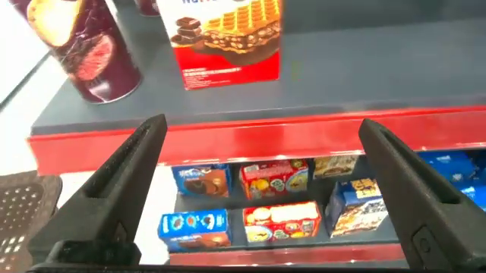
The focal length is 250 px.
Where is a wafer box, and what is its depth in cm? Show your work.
Pixel: (227, 38)
Edges: (171, 44), (279, 44)
Apparent size = 279 - 171 = 108 px
Actual size ≈ 9.6 cm
Distance = focal length * actual size / apparent size = 250 * 9.6 / 108 = 22.2 cm
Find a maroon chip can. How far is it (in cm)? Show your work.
Pixel: (86, 45)
Edges: (56, 57), (112, 16)
Apparent size = sqrt((112 - 56)^2 + (57 - 16)^2) = 69 px
Actual size ≈ 6.2 cm
Distance = focal length * actual size / apparent size = 250 * 6.2 / 69 = 22.5 cm
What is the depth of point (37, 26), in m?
0.198
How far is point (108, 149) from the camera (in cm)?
23.9
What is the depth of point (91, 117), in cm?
24.0
